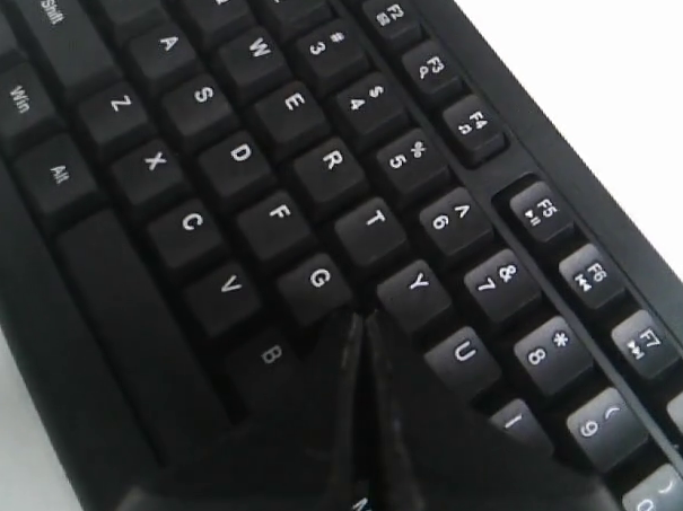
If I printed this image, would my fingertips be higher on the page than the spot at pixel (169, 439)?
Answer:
Yes.
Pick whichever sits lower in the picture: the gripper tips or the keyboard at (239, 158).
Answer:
In the picture, the gripper tips appear lower than the keyboard at (239, 158).
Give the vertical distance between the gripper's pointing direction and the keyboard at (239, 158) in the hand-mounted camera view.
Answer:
A correction of 1.6 in up.
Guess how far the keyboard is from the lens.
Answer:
Close to 5.4 in.
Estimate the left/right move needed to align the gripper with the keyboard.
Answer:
For the keyboard: 1.2 in left.
